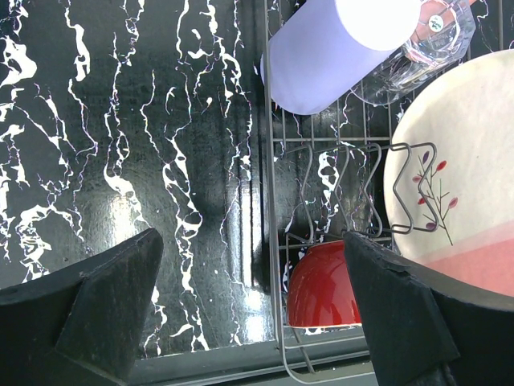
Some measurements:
[request] What forward advance puts the fingertips level with the dish rack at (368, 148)?
(1) 7.5 inches
(2) 21.6 inches
(3) 4.5 inches
(4) 12.8 inches
[reply] (1)
[request] What forward advance puts the fingertips level with the red bowl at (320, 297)?
[reply] 0.5 inches
[request] The dish rack: left or right of the hand?
(1) right
(2) left
[reply] (1)
[request] Please say if the red bowl is on the left or right of the tool.
(1) right
(2) left
[reply] (1)
